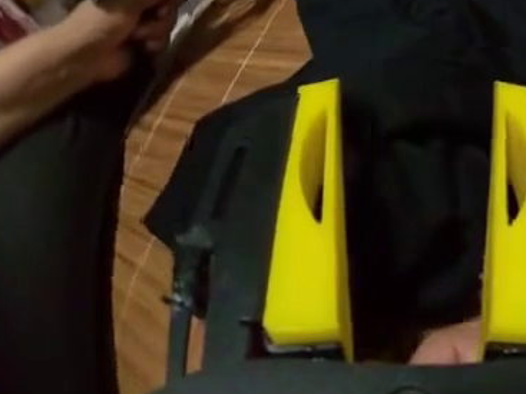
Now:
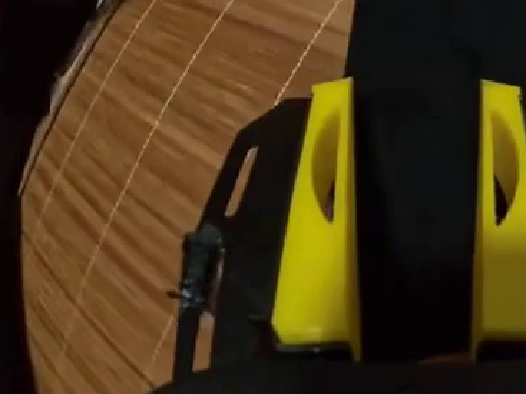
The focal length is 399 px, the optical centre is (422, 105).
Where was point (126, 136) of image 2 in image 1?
[219, 76]
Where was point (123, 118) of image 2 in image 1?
[216, 68]
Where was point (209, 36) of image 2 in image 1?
[276, 11]
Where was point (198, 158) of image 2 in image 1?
[277, 67]
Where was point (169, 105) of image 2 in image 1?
[252, 50]
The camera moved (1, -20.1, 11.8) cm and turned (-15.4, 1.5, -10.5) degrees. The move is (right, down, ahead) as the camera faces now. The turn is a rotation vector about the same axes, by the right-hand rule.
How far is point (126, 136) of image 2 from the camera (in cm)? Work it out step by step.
In image 1: (219, 76)
Lens distortion: too large to triangulate
Estimated depth ≈ 25.3 cm
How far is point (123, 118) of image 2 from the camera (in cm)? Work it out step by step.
In image 1: (216, 68)
Lens distortion: too large to triangulate
Estimated depth ≈ 25.9 cm
